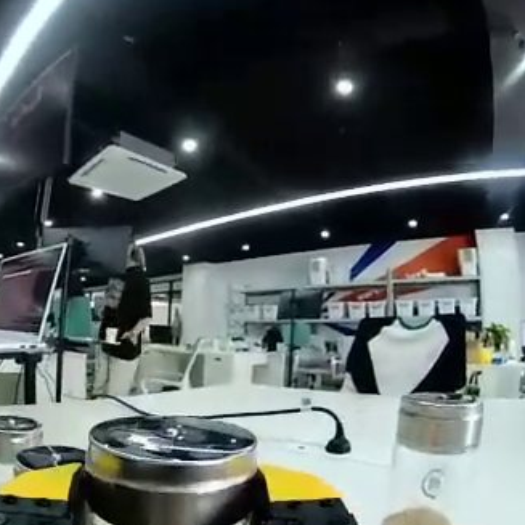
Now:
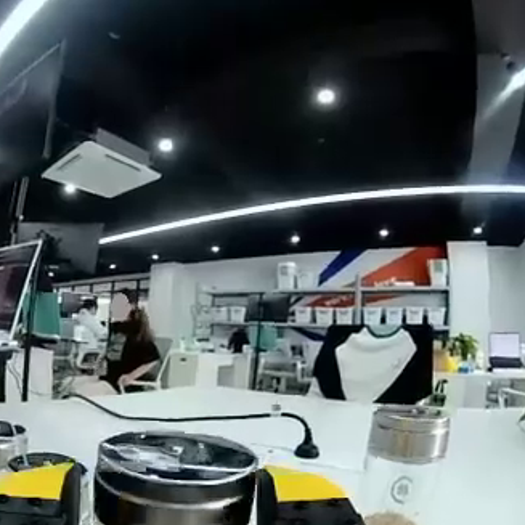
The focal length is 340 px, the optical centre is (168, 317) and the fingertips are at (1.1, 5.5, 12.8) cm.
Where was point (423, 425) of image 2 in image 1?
[454, 411]
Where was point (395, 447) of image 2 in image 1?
[425, 436]
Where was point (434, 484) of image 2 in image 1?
[466, 476]
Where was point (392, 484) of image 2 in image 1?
[423, 477]
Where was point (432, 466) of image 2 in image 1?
[465, 457]
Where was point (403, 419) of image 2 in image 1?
[432, 405]
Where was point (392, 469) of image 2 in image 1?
[423, 462]
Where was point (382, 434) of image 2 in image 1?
[410, 422]
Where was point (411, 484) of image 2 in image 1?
[443, 477]
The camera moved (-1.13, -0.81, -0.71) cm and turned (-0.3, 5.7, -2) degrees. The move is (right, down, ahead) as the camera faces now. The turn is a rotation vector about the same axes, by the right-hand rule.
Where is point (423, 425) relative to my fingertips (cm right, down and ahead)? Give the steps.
In image 1: (454, 411)
Lens distortion: too large to triangulate
Depth ≈ 13.9 cm
Right of the camera ≈ 13.8 cm
Down from the camera ≈ 5.9 cm
Offset = (right, down, depth) - fingertips = (13.8, 5.9, 13.9) - (1.1, 5.5, 12.8) = (12.7, 0.4, 1.1) cm
Would the fingertips close on that exact spot? no
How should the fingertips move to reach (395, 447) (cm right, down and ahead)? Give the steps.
In image 1: (425, 436)
Lens distortion: too large to triangulate
Depth ≈ 14.7 cm
Right of the camera ≈ 12.6 cm
Down from the camera ≈ 7.2 cm
Offset = (right, down, depth) - fingertips = (12.6, 7.2, 14.7) - (1.1, 5.5, 12.8) = (11.5, 1.7, 1.9) cm
Would the fingertips close on that exact spot? no
